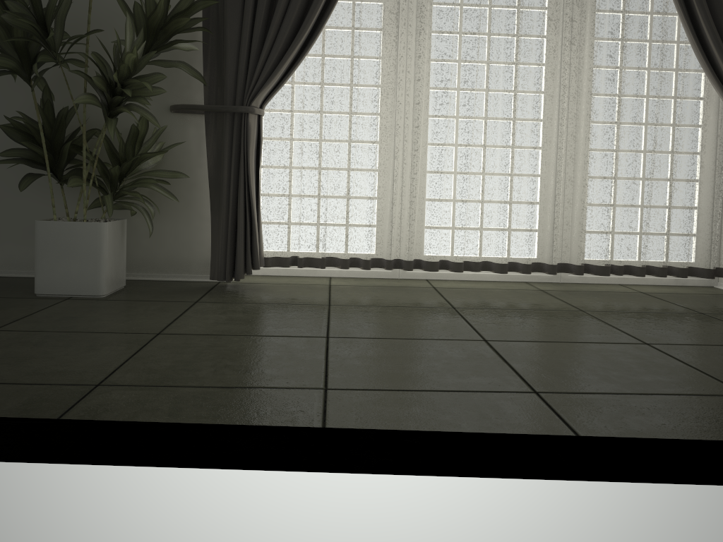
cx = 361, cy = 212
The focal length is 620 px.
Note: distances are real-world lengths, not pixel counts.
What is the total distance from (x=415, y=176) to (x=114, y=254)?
160cm

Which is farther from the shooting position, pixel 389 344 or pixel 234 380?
pixel 389 344

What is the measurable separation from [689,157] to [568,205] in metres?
0.72

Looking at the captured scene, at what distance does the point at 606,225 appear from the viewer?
11.4 feet

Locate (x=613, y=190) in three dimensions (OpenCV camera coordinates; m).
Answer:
(1.41, -0.12, 3.48)

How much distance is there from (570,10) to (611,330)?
6.93ft

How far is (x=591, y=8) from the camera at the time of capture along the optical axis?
3453 mm

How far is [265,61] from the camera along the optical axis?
125 inches

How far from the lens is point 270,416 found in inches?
58.9

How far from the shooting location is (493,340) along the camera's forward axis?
2.32m

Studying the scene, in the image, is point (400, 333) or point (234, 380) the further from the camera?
point (400, 333)

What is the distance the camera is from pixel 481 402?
1.64 meters

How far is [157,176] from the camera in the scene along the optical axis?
3203 mm

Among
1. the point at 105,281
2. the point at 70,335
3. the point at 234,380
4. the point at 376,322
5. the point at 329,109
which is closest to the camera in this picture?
the point at 234,380

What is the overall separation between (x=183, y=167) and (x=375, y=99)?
114 cm

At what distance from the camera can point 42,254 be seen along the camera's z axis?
2.88 metres

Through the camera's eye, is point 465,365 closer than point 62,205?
Yes

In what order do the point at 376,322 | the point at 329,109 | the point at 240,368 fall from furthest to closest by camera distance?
the point at 329,109 → the point at 376,322 → the point at 240,368

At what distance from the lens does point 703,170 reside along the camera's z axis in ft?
11.7

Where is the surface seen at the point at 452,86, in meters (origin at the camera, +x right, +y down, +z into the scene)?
(0.51, -0.71, 3.51)

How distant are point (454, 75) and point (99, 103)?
1.86m

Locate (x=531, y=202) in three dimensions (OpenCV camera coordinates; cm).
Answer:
(94, -6, 346)

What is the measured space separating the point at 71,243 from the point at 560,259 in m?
2.58
